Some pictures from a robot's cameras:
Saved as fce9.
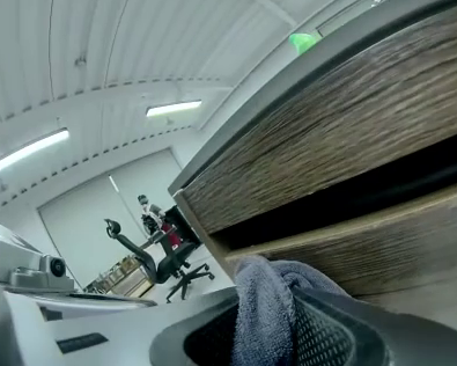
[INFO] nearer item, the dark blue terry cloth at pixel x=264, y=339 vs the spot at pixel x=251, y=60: dark blue terry cloth at pixel x=264, y=339
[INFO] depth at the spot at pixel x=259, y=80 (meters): 3.55
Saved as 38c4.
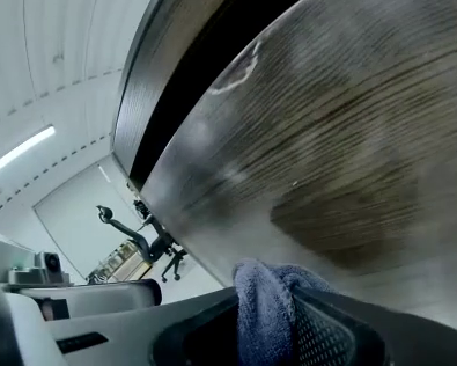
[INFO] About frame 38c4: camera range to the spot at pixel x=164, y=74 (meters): 0.13
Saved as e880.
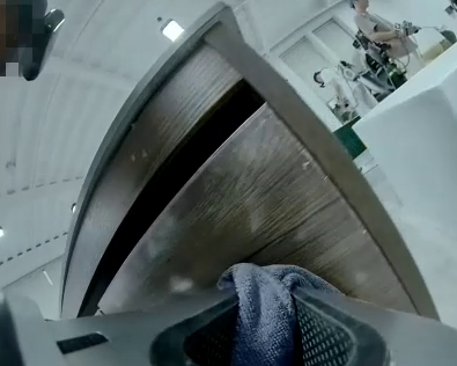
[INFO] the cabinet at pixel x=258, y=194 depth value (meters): 0.12
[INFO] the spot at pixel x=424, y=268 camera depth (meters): 0.34
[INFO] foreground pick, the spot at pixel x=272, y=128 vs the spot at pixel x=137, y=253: spot at pixel x=272, y=128
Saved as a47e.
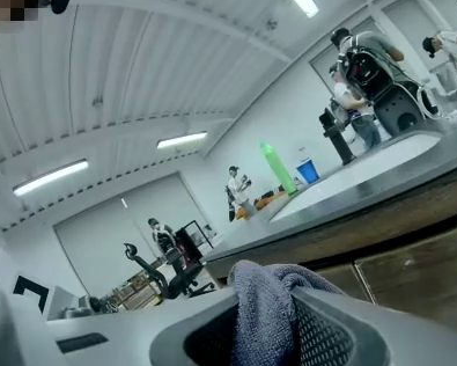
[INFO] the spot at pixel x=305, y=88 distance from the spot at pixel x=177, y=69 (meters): 2.46
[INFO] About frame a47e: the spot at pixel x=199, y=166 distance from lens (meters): 5.55
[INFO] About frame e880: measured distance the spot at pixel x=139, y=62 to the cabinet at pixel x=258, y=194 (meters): 2.83
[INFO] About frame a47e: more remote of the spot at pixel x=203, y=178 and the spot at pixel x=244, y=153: spot at pixel x=203, y=178
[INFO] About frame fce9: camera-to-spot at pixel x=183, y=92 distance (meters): 3.27
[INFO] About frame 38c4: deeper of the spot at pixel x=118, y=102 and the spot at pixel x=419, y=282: spot at pixel x=118, y=102
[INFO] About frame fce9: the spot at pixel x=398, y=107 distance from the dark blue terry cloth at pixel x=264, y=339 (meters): 0.12
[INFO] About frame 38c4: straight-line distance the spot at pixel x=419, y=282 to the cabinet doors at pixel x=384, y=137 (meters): 0.13
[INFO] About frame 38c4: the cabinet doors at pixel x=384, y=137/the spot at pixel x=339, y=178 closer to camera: cabinet doors at pixel x=384, y=137
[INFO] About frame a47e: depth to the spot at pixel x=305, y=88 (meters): 3.18
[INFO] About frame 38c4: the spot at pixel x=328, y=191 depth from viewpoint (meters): 0.10
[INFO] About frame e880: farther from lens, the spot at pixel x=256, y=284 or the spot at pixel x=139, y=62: spot at pixel x=139, y=62
